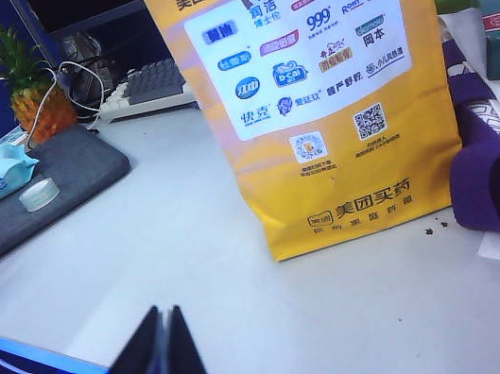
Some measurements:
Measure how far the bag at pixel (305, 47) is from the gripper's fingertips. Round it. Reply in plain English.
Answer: About 0.19 m.
